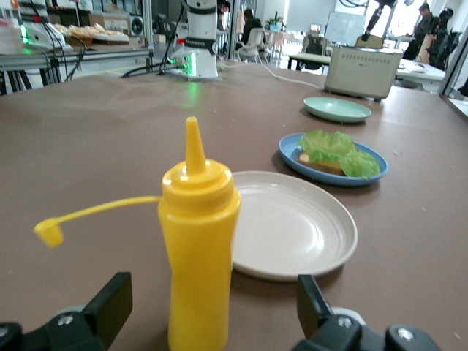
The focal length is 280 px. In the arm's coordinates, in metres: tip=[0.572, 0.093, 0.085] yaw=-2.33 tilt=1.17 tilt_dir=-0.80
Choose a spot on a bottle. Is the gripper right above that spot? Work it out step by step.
Bottle: at (199, 240)
Going straight down, the gripper lands at: (217, 279)
Gap right in the picture ≈ -0.010 m
Gap up in the picture ≈ -0.005 m (as if seen from straight overhead; perspective puts the point's pixel above the landing spot)
Picture right, in the arm's axes = (cos(yaw), sin(yaw)) = (cos(-2.33), sin(-2.33)) = (-0.688, -0.725)
Picture up, in the arm's axes = (-sin(yaw), cos(yaw)) = (0.725, -0.688)
Move = gap right × picture right + gap up × picture up = -0.010 × (-0.688, -0.725) + (-0.005) × (0.725, -0.688) = (0.003, 0.011) m
Goal = tip + move = (0.572, 0.093) + (0.003, 0.011) = (0.575, 0.104) m
Distance to move = √(0.003² + 0.011²) = 0.011 m
Lined up (within 0.02 m)? 0.011 < 0.02, so yes
